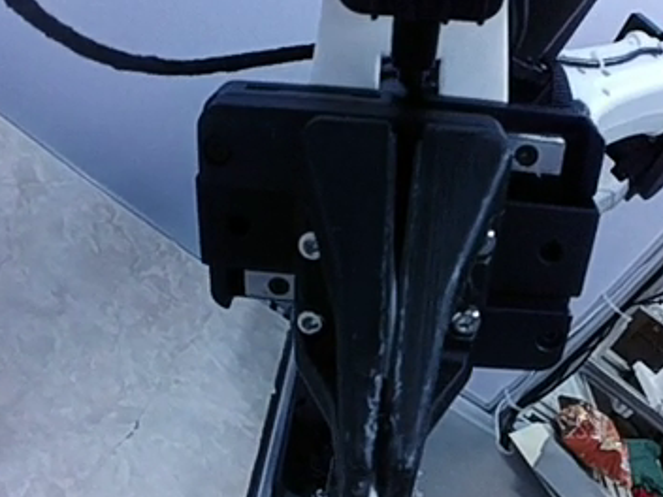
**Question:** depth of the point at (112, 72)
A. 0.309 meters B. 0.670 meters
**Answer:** B

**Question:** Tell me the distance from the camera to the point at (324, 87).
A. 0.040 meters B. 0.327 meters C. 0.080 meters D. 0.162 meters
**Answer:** D

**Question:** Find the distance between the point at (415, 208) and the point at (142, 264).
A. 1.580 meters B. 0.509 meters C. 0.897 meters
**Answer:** B

